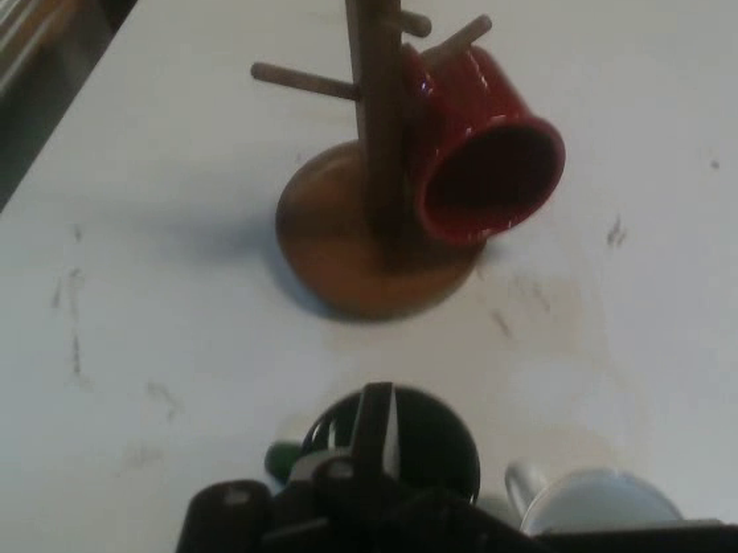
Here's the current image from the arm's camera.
Measured across, the red mug comes to ninety-four millimetres.
The distance from the camera to the red mug comes out to five hundred twenty-nine millimetres.
